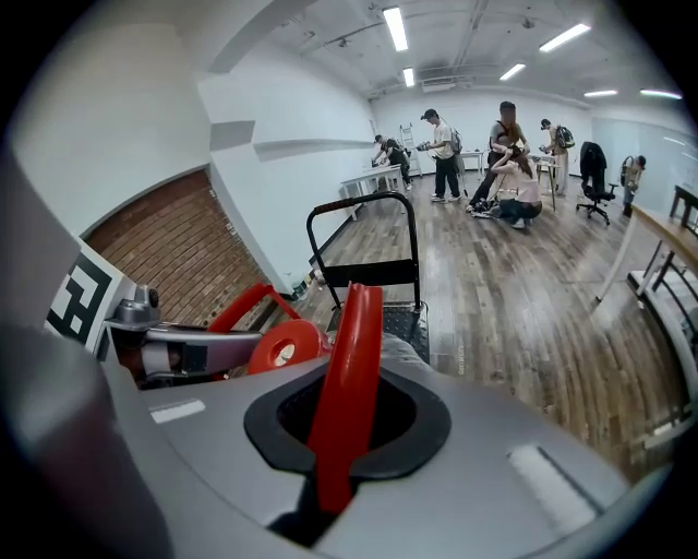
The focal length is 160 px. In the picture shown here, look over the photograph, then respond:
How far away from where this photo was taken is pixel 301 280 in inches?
62.20

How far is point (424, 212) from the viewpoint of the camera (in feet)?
7.760

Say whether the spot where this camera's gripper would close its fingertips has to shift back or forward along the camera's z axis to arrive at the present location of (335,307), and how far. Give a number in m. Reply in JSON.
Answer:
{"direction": "forward", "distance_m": 0.995}

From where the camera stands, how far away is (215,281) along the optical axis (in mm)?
1041

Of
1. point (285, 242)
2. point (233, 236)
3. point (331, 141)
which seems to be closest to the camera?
point (233, 236)

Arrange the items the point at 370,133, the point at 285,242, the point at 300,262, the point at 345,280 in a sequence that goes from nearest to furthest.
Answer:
1. the point at 345,280
2. the point at 285,242
3. the point at 300,262
4. the point at 370,133

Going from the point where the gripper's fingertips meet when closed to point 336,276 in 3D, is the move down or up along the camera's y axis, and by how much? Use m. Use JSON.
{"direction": "up", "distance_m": 0.050}

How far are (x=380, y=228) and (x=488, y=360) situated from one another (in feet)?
6.700

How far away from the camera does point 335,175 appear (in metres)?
2.494

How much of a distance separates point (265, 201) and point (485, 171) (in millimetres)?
5151

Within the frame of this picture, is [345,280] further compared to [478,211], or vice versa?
[478,211]

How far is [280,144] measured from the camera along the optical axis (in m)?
1.459

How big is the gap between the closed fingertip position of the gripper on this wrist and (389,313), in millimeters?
873

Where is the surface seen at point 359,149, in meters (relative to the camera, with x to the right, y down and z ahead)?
(0.189, -3.025, 3.323)

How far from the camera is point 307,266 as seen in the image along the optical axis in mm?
1686

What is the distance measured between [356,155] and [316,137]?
1543mm

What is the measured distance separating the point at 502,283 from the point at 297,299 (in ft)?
5.830

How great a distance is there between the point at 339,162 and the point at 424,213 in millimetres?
1743

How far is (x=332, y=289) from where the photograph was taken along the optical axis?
94.1cm

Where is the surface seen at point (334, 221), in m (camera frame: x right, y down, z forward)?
(-0.272, -0.874, 2.512)

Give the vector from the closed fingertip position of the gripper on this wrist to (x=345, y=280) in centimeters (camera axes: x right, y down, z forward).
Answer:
(-2.6, -3.3, 75.1)

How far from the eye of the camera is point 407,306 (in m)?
0.918

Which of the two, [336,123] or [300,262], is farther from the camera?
[336,123]

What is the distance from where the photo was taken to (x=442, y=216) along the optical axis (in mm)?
2090

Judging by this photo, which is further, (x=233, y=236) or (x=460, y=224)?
(x=460, y=224)

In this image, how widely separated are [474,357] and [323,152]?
299.2cm

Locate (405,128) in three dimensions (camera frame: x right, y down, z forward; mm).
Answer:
(1634, -4499, 3842)
